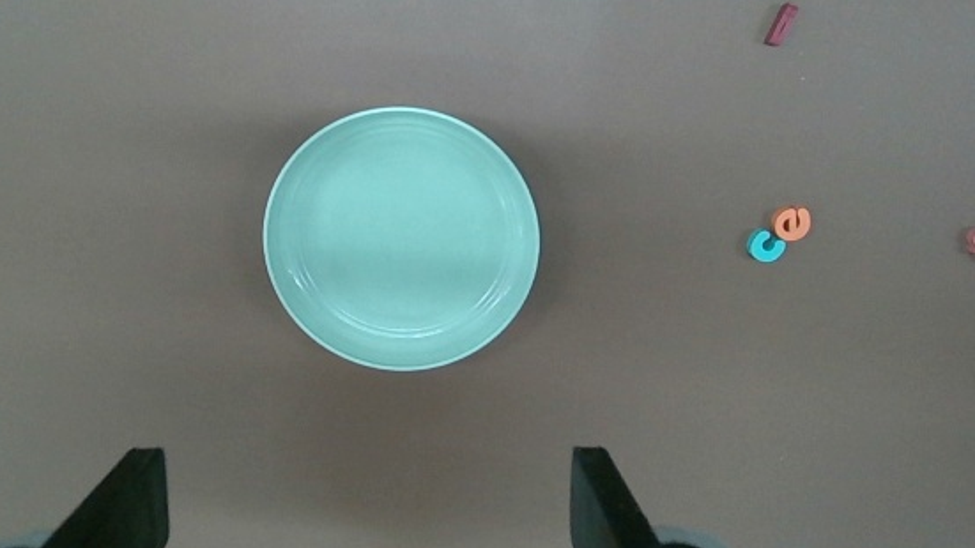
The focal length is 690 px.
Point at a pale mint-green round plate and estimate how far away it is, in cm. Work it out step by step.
Pixel: (402, 221)
Endpoints: (264, 239), (538, 239)
Size in pixels = 538 - 264 = 274 px
Real size ≈ 19.7 cm
Depth = focal length × real size / size in pixels = 690 × 19.7 / 274 = 49.6 cm
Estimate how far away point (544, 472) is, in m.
0.562
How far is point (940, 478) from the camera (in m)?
0.549
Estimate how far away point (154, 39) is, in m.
0.486
